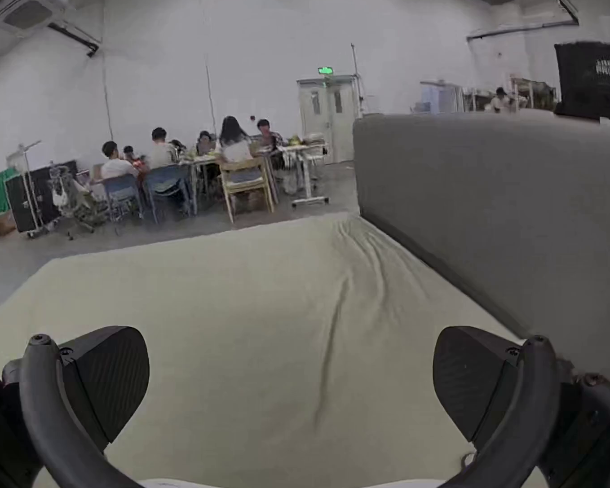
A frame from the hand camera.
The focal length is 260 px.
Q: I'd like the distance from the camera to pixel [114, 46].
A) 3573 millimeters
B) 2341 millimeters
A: A)
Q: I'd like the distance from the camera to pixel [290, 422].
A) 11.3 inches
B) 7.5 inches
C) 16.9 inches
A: C)
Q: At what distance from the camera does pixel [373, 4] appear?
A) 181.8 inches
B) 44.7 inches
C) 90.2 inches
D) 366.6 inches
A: A)
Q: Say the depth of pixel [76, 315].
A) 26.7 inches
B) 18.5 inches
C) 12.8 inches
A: A)
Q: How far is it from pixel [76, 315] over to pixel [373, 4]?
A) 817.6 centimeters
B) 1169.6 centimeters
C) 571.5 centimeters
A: A)
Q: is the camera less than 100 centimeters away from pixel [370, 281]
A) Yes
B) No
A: A)
